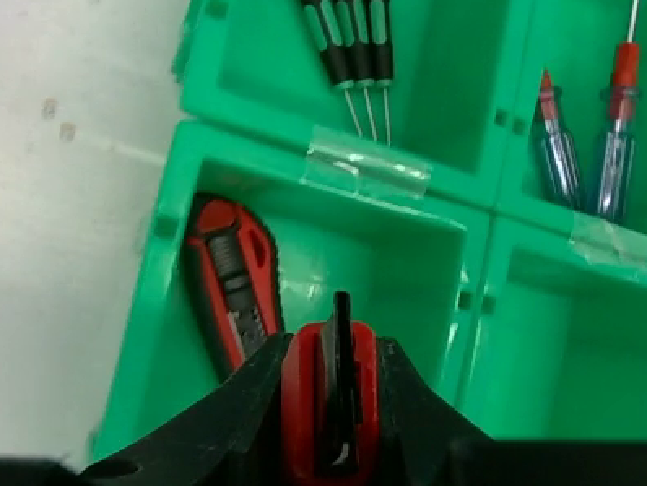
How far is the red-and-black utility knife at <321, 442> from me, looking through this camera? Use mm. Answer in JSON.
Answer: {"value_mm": 108}
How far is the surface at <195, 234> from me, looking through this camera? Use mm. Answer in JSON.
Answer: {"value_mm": 258}
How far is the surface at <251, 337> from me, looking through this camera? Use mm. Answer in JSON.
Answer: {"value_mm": 262}
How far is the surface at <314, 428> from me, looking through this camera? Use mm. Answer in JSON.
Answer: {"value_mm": 110}
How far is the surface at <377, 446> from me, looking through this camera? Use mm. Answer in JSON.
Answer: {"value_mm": 107}
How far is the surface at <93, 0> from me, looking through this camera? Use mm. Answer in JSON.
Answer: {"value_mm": 270}
